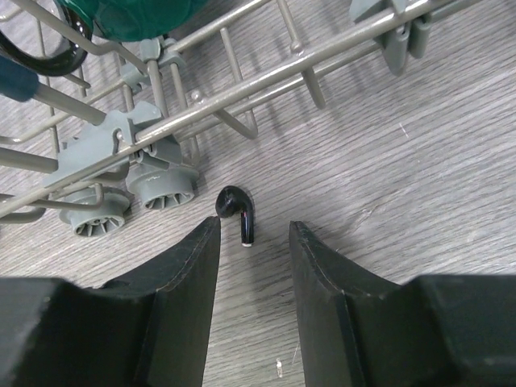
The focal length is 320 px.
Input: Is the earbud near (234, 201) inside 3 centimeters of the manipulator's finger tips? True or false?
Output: true
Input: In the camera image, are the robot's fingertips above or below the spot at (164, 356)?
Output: above
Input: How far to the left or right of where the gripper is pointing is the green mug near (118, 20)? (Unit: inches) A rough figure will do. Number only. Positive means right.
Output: -2
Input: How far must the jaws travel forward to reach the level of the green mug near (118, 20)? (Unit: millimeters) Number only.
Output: 62
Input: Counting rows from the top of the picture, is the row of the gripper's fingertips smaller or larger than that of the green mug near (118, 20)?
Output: larger
